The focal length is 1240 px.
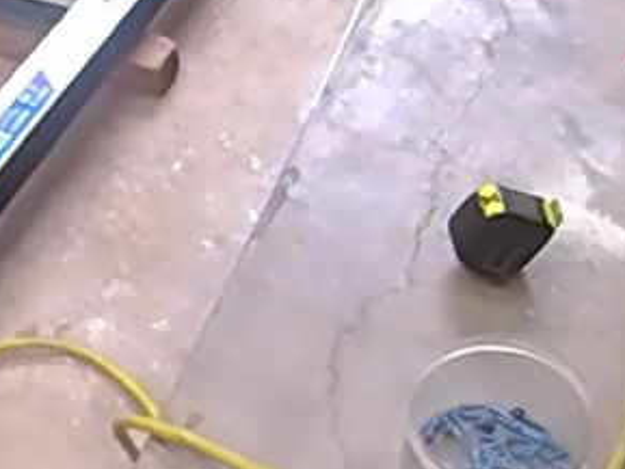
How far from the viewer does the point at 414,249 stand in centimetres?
87.1

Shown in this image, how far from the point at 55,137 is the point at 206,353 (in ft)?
2.059

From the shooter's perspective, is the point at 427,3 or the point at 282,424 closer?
the point at 282,424

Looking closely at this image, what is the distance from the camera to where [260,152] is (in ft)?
4.417

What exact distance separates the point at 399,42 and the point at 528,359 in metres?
0.388

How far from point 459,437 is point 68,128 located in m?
0.760

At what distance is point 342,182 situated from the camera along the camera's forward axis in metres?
0.918

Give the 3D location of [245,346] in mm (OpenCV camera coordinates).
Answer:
(-44, 74, 813)

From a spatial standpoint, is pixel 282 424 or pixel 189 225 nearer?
pixel 282 424

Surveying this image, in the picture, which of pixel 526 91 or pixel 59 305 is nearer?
pixel 526 91

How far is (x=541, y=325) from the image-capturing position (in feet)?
2.688

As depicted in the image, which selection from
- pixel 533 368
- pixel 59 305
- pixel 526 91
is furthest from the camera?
pixel 59 305

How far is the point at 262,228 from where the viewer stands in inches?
35.10

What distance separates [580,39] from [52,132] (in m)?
0.620

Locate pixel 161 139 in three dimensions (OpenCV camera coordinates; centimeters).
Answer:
(-16.5, -10.4, 136.9)

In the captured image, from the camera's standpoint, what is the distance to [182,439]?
29.45 inches

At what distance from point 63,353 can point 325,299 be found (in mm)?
393

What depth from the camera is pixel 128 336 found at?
1170 millimetres

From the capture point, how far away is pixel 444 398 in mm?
754

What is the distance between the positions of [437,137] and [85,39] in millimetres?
550

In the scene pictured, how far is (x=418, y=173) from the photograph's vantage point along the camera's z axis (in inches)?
36.31

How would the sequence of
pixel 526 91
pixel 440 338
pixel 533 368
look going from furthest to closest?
pixel 526 91
pixel 440 338
pixel 533 368

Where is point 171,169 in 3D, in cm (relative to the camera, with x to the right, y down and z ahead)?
(-15.0, -6.9, 133.6)
